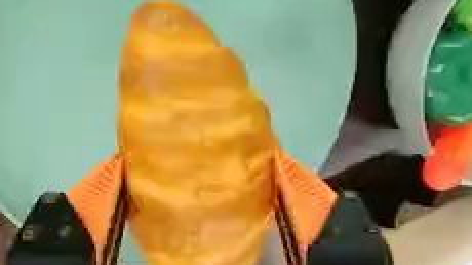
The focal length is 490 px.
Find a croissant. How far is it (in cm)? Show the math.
Position in the image: (195, 140)
Opposite edges: (124, 163), (271, 163)
Size in pixels = 271 - 124 = 147 px
Physical size ≈ 5.4 cm
Distance = focal length × physical size / size in pixels = 490 × 5.4 / 147 = 18.0 cm
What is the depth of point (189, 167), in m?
0.170
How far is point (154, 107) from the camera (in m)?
0.169
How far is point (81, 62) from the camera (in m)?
0.285
